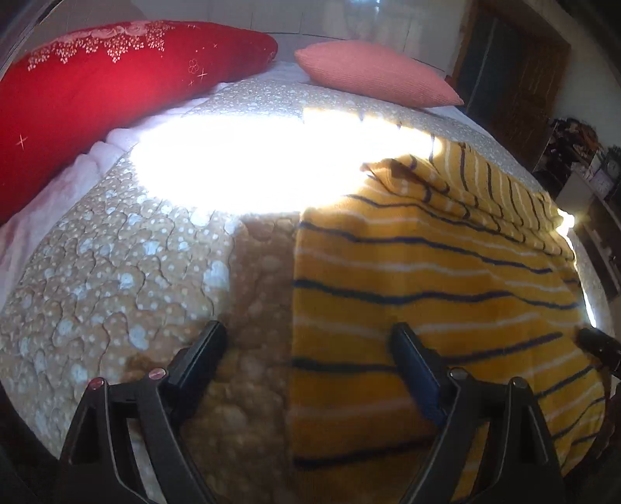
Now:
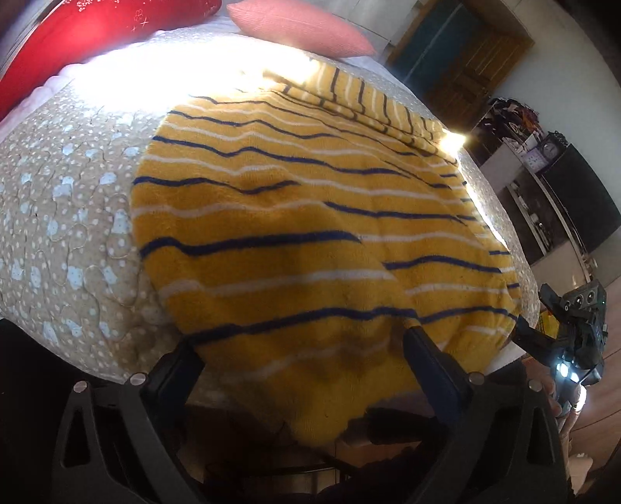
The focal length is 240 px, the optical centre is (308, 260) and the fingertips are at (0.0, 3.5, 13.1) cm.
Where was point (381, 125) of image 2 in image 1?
[519, 233]
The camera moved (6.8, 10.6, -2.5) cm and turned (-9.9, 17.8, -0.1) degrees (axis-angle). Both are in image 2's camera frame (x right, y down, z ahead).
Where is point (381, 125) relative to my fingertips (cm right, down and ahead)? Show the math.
In image 1: (519, 233)
Lens distortion: too large to triangulate
Depth by eye ≈ 25.5 cm
Right of the camera ≈ 9.2 cm
Down from the camera ≈ -16.9 cm
Offset = (right, down, depth) − fingertips = (9.2, -16.9, 25.5) − (0.0, 3.5, 13.1) = (9.2, -20.4, 12.4) cm
Is that point where the fingertips would close? no
